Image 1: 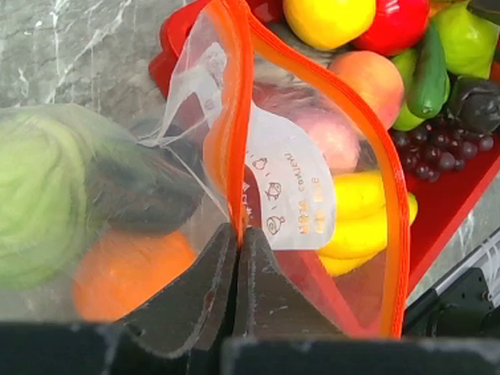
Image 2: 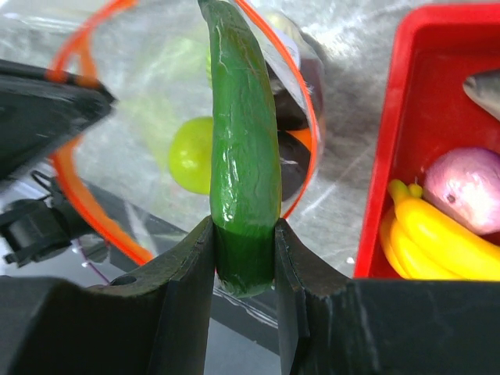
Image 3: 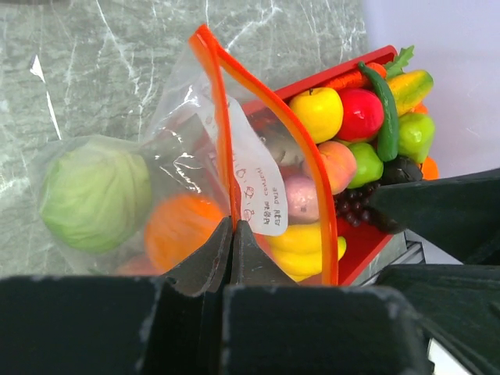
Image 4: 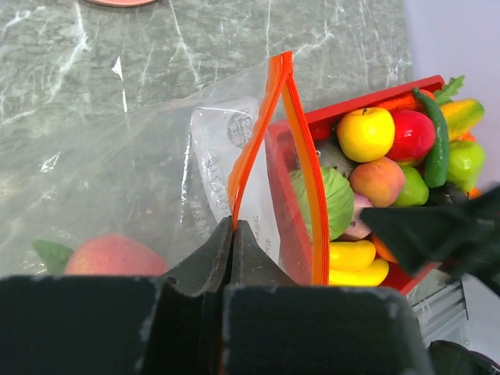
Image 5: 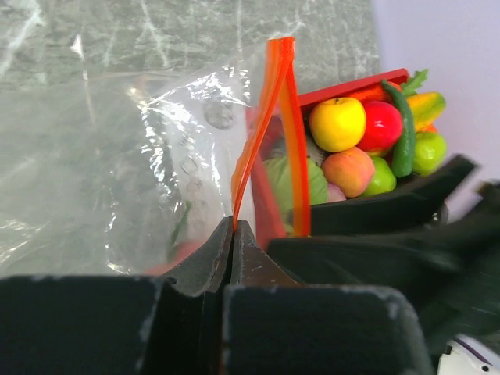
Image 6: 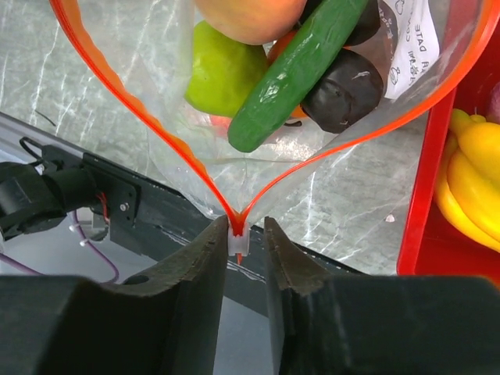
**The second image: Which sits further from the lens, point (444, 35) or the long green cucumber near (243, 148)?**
point (444, 35)

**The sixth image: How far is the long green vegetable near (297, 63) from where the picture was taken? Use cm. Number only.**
17.6

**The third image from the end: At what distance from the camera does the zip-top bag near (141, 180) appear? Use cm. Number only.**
33.8

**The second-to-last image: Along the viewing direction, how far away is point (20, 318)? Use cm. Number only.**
3.1

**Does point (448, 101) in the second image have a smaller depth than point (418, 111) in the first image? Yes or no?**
Yes.

